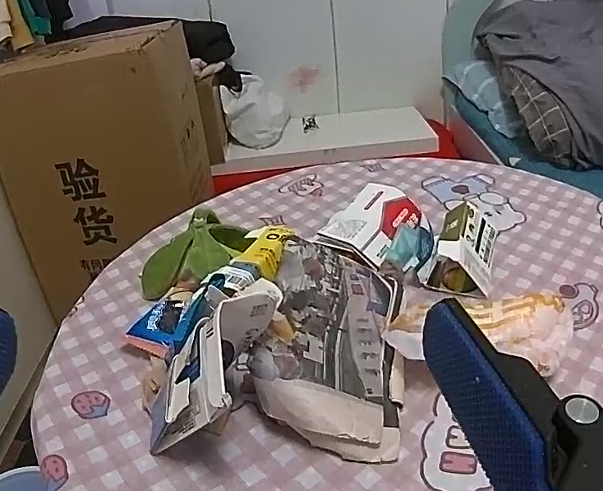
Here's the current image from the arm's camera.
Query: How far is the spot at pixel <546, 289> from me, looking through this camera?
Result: About 396 mm from the camera.
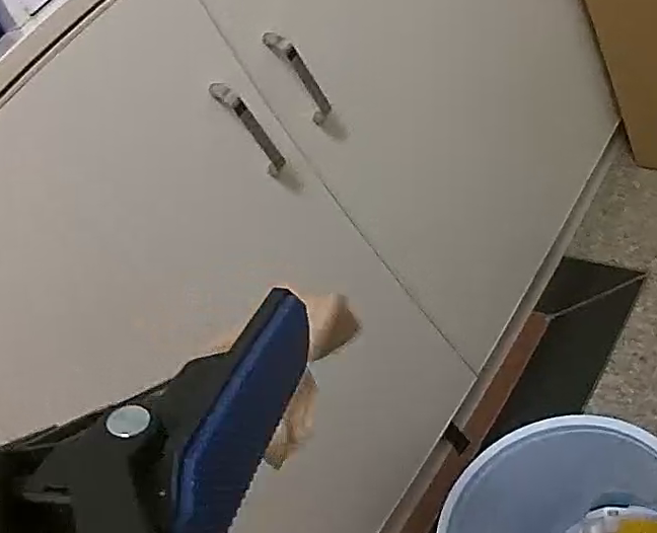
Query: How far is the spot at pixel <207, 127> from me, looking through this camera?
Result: About 524 mm from the camera.
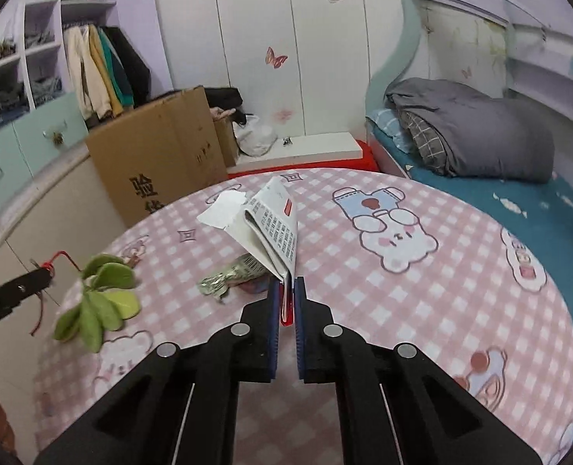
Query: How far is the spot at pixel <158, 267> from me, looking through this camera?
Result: About 227 mm from the camera.
